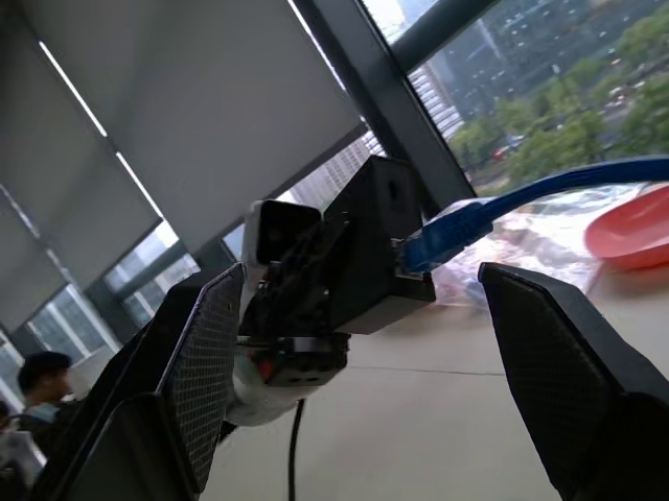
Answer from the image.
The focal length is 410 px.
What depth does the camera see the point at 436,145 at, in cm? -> 108.7
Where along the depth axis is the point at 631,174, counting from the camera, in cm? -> 8.7
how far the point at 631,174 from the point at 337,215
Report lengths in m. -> 0.097
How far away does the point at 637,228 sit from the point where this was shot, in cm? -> 48.0
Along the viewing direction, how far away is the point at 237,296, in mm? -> 99
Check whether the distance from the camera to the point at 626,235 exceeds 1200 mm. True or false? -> False
